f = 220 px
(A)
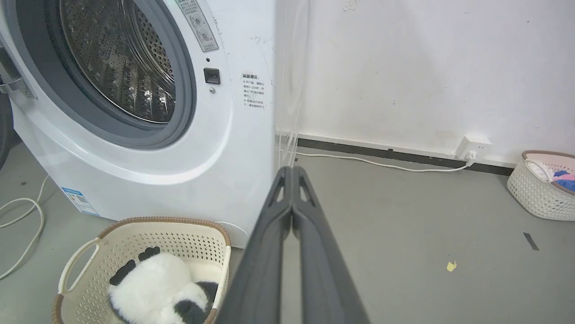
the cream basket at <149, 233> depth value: 21 in
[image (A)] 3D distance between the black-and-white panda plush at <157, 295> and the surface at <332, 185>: 24 in
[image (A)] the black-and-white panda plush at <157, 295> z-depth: 16 in
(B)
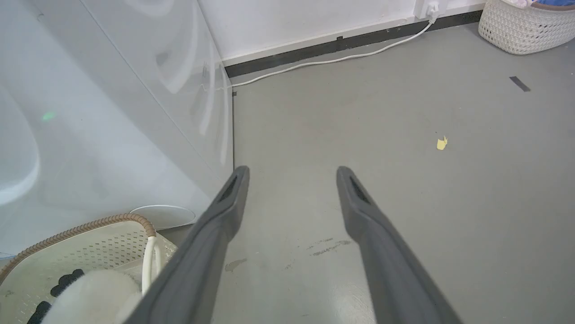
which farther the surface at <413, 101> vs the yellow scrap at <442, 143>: the surface at <413, 101>
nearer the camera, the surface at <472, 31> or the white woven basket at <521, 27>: the white woven basket at <521, 27>
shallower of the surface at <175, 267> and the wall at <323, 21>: the surface at <175, 267>
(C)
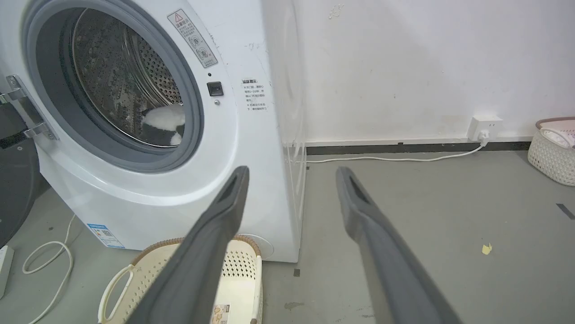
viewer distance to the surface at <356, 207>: 3 in
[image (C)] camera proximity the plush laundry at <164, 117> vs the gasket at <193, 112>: the gasket
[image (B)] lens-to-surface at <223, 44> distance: 27 in
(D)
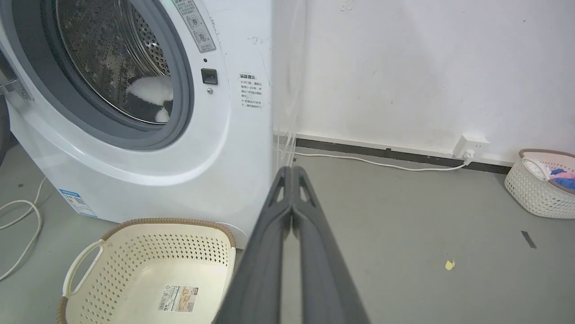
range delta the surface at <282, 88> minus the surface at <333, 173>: -20 in
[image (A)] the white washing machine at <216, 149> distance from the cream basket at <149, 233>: 12 in
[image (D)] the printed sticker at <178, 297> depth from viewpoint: 20 in
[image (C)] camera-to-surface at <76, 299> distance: 22 in
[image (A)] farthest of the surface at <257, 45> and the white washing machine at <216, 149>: the white washing machine at <216, 149>
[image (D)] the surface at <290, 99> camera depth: 21 in
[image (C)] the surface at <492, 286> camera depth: 19 in
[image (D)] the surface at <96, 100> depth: 19 in
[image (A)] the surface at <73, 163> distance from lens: 19 in
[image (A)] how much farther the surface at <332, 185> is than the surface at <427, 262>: 9 in
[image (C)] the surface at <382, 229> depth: 3 in
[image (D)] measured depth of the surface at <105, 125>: 18 in
